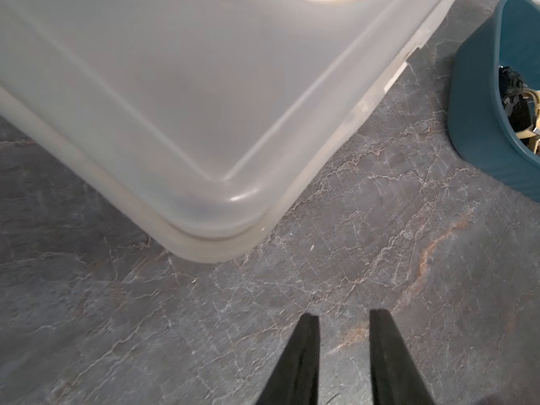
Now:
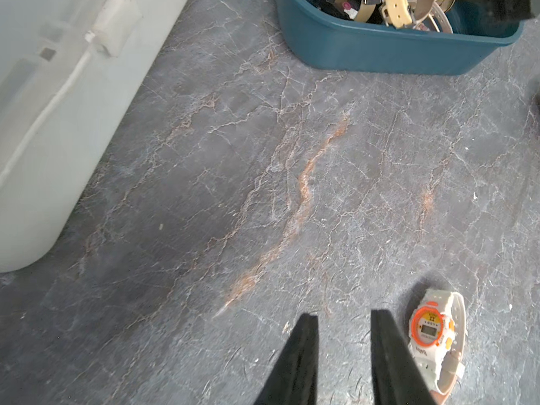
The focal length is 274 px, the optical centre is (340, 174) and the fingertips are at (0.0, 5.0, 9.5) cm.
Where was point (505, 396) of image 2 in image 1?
out of view
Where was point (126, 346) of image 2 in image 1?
[257, 349]
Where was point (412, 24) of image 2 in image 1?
out of view
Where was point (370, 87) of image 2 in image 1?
[494, 193]
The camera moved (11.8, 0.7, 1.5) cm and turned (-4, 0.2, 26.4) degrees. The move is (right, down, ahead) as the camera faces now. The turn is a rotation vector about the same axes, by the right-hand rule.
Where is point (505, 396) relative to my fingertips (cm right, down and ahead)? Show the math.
In image 1: out of view, so can't triangulate
Depth ≈ 21.3 cm
Right of the camera ≈ 12.8 cm
Down from the camera ≈ 16.2 cm
Offset = (right, down, depth) − fingertips = (12.8, 16.2, 21.3) − (0.0, 5.0, 9.5) = (12.8, 11.2, 11.8) cm
Would closing now pinch that exact spot? no
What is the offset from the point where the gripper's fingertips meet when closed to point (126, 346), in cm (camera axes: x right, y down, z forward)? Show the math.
In image 1: (257, 349)
Lens distortion: small
Without the rotation = (257, 349) rotated by (4, -0.2, -26.4) degrees = (338, 341)
Parallax in x = 338 − 126 = 212 px
Pixels from centre = 338 − 340 = -2 px
Depth = (focal length × move right − pixels from centre × move ahead) / parallax = (274 × 11.8 − (-2) × 1.5) / 212 = (3233.2 − (-3)) / 212 = 3236.2 / 212 = 15.3 cm
Right of the camera ≈ -12.0 cm
Down from the camera ≈ 9.1 cm
Offset = (right, down, depth) − fingertips = (-12.0, 9.1, 15.3) − (0.0, 5.0, 9.5) = (-12.0, 4.1, 5.8) cm
Would closing now pinch that exact spot? no
